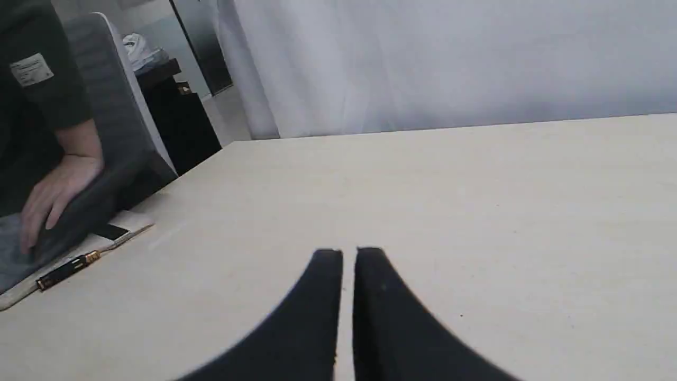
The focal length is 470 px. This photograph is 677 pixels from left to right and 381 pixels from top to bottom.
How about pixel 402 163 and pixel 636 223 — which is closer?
pixel 636 223

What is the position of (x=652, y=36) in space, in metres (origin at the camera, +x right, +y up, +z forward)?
(0.373, 0.170, 0.564)

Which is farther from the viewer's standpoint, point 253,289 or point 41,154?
point 41,154

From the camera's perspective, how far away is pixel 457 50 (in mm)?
692

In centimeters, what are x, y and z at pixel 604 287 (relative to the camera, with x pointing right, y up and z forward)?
(20.7, -8.5, 37.2)

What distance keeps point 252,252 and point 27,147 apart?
0.47 metres

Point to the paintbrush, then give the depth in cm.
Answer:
[69, 270], 70.2 cm

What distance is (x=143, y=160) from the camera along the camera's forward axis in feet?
2.77

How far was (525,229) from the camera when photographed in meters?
0.47

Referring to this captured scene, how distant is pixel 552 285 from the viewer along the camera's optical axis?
0.39 meters

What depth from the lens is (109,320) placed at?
21.88 inches

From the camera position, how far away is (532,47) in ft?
2.10

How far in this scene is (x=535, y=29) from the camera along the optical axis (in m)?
0.62

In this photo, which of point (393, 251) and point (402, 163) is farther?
point (402, 163)

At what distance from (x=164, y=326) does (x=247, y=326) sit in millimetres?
108

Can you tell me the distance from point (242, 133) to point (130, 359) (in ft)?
2.14

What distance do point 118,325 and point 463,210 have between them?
411 mm

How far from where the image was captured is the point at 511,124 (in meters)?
0.72
